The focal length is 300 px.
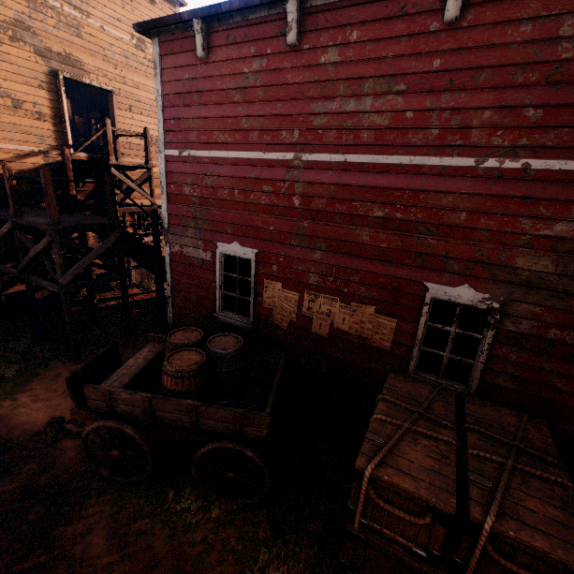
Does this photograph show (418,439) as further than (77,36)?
No

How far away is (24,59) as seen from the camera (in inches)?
325

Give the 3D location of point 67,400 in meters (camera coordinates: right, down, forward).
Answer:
(-4.56, 2.35, 6.27)

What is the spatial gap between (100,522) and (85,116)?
19.0 meters

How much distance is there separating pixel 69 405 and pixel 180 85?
668 cm

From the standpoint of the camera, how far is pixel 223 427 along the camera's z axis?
423 cm

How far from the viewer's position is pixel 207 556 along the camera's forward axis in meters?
3.88

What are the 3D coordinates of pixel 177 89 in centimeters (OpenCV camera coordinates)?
(-208, -375, 565)

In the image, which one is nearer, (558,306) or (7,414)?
(558,306)

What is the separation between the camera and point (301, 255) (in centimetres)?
530

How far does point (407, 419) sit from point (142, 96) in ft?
44.9

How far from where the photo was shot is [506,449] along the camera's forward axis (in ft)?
11.8

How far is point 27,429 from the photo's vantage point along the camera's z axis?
5.52 meters

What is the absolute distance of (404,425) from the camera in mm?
3765

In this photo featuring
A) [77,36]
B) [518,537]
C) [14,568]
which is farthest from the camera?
[77,36]

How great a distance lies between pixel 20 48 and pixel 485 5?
11.2 meters

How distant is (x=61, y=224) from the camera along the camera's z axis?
6.51 m

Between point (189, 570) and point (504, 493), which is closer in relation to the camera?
point (504, 493)

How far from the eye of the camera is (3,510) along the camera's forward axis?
421 centimetres

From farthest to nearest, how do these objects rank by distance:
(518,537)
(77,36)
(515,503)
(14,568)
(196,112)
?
1. (77,36)
2. (196,112)
3. (14,568)
4. (515,503)
5. (518,537)

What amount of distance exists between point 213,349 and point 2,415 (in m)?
4.61

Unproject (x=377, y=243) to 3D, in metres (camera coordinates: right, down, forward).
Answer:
(1.40, -0.67, 4.62)

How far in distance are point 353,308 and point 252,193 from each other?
2751 mm
